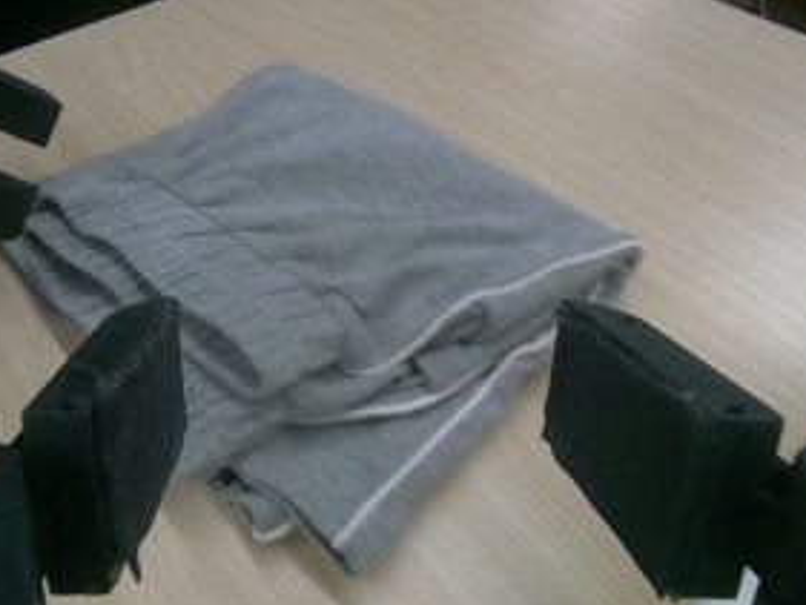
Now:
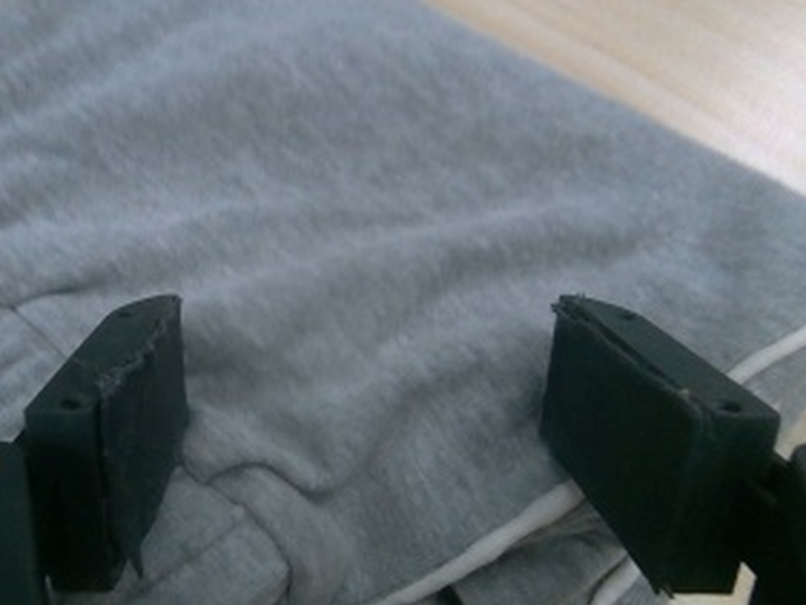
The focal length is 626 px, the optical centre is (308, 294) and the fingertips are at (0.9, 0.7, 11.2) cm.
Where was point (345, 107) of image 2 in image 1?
[385, 169]
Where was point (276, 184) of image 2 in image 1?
[349, 201]
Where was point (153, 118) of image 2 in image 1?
[295, 166]
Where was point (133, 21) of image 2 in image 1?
[281, 125]
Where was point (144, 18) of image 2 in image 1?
[287, 124]
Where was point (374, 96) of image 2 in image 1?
[399, 166]
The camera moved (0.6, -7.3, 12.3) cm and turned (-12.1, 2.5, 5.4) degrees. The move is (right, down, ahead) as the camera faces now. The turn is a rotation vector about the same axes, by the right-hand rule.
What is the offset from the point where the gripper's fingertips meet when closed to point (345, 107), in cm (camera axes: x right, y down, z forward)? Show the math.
Match in image 1: (385, 169)
Lens distortion: small
Corrected for the turn = (385, 169) rotated by (12.1, -2.5, -5.4) degrees = (342, 18)
Shift in y = 18 − 107 = -89 px
Pixels from centre = 18 − 294 = -276 px
Depth = (focal length × move down − pixels from centre × move ahead) ÷ shift = (626 × (-7.3) − (-276) × 12.3) ÷ (-89) = (-4569.8 − (-3394.8)) ÷ (-89) = -1175 ÷ (-89) = 13.2 cm
Right of the camera = (x − centre x) × depth ÷ focal length = (345 − 308) × 13.2 ÷ 626 = 0.8 cm
Down from the camera = (y − centre y) × depth ÷ focal length = (107 − 294) × 13.2 ÷ 626 = -3.9 cm
From the fingertips = (right, down, depth) − fingertips = (0.8, -3.9, 13.2) − (0.9, 0.7, 11.2) = (-0.1, -4.6, 2.0) cm
Would closing now pinch that exact spot? no
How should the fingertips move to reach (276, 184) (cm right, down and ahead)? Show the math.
Match in image 1: (349, 201)
Lens distortion: small
Corrected for the turn = (349, 201) rotated by (12.1, -2.5, -5.4) degrees = (307, 57)
Shift in y = 57 − 184 = -127 px
Pixels from centre = 57 − 294 = -237 px
Depth = (focal length × move down − pixels from centre × move ahead) ÷ shift = (626 × (-7.3) − (-237) × 12.3) ÷ (-127) = (-4569.8 − (-2915.1)) ÷ (-127) = -1654.7 ÷ (-127) = 13.0 cm
Right of the camera = (x − centre x) × depth ÷ focal length = (276 − 308) × 13.0 ÷ 626 = -0.7 cm
Down from the camera = (y − centre y) × depth ÷ focal length = (184 − 294) × 13.0 ÷ 626 = -2.3 cm
From the fingertips = (right, down, depth) − fingertips = (-0.7, -2.3, 13.0) − (0.9, 0.7, 11.2) = (-1.6, -3.0, 1.8) cm
Would closing now pinch that exact spot? no
